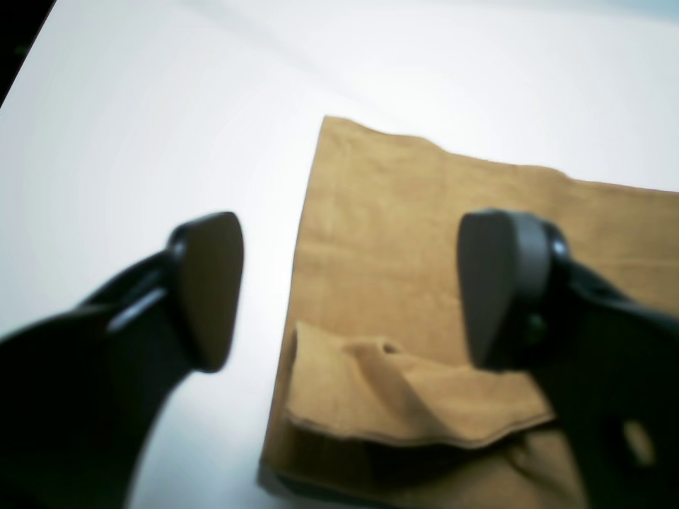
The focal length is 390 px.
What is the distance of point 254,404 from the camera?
0.687 ft

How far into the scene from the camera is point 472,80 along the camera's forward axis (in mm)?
307

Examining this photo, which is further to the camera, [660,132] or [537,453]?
[660,132]

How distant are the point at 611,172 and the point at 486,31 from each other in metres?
0.164

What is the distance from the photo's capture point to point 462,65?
315mm

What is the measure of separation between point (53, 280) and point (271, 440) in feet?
0.551

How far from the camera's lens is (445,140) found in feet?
0.928

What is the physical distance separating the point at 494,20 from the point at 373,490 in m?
0.380

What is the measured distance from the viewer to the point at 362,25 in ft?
1.097

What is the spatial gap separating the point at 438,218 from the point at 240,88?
186mm

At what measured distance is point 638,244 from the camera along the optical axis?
251mm

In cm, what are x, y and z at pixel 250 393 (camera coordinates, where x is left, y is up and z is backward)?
(4.8, -7.6, -21.2)

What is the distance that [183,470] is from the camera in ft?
0.647

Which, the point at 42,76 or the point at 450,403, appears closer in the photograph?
the point at 450,403

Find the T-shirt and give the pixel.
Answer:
(465, 205)

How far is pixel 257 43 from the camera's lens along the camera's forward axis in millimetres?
327

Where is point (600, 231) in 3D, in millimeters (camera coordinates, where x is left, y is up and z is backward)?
(-180, 16, -254)
